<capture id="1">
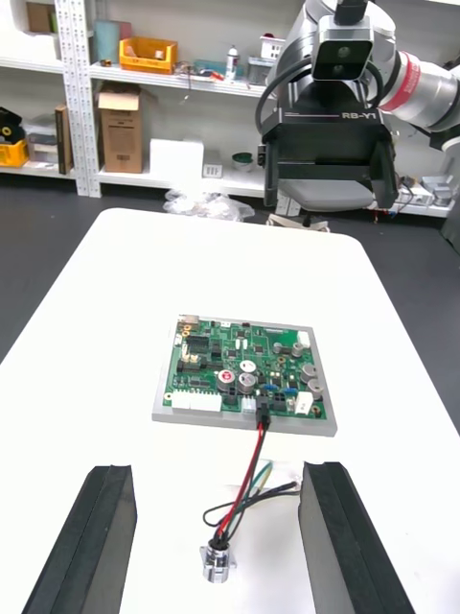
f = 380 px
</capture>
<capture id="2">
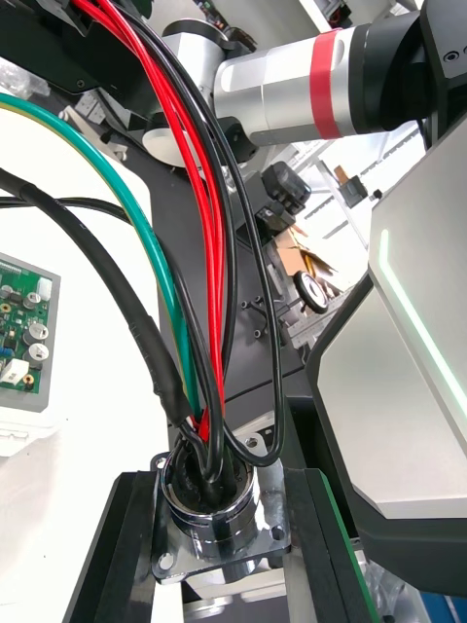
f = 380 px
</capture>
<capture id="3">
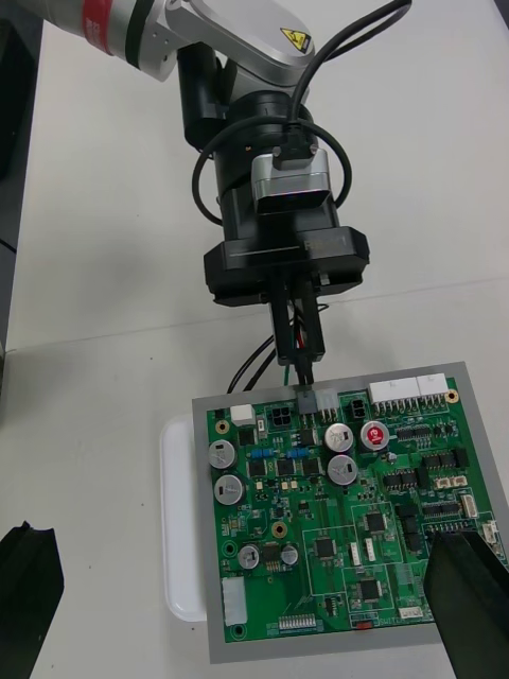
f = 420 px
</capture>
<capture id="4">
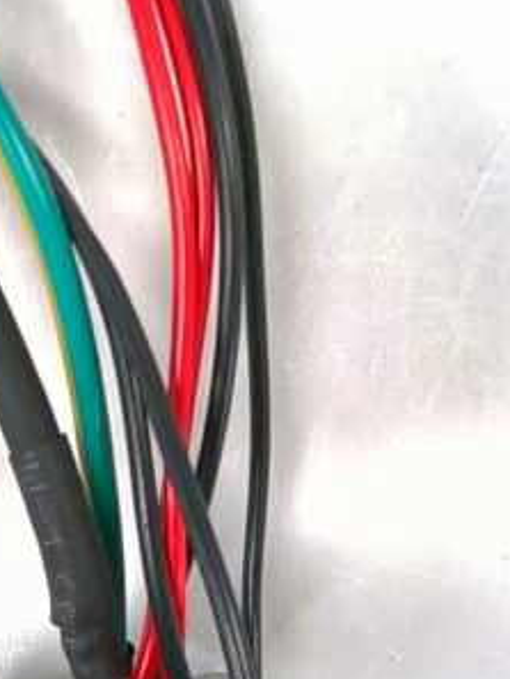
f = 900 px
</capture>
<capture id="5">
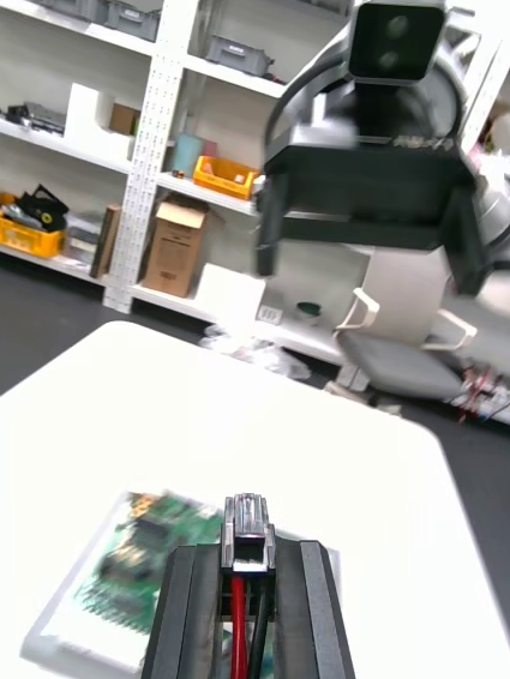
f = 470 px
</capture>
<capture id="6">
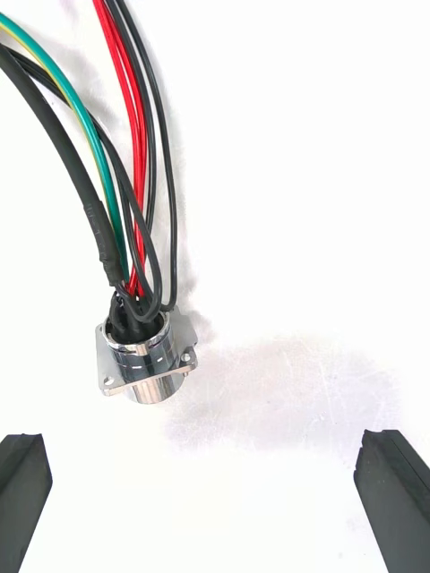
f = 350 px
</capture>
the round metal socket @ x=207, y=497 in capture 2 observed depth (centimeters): 9.8
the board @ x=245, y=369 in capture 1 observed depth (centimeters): 42.5
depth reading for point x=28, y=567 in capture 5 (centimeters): 45.1
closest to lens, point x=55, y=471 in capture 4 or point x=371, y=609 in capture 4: point x=55, y=471 in capture 4
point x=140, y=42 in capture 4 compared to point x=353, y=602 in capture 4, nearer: point x=140, y=42 in capture 4
